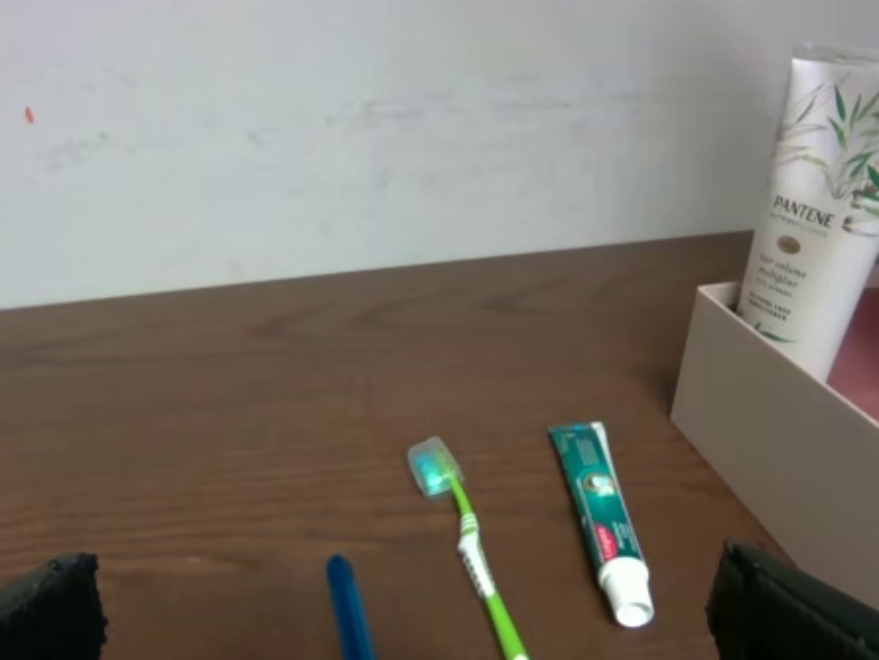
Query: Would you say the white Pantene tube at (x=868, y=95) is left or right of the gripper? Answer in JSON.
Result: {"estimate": "right"}
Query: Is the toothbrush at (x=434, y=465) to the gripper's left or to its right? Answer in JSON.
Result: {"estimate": "right"}
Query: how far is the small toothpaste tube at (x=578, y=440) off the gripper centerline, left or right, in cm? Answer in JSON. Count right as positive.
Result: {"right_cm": 10.6}
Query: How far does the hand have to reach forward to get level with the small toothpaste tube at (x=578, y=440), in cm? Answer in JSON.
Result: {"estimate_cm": 23.8}
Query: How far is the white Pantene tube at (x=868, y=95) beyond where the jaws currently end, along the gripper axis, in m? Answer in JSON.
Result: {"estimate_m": 0.209}
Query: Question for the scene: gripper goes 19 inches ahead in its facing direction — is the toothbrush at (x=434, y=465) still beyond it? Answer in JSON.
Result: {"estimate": false}
